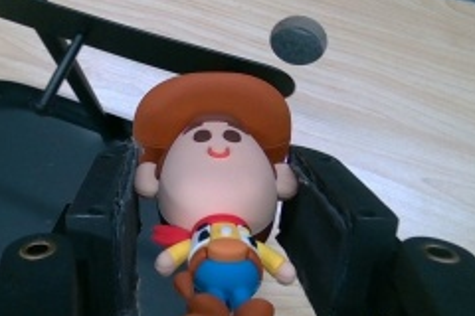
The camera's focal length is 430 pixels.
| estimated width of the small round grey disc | 5 cm |
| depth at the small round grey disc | 38 cm |
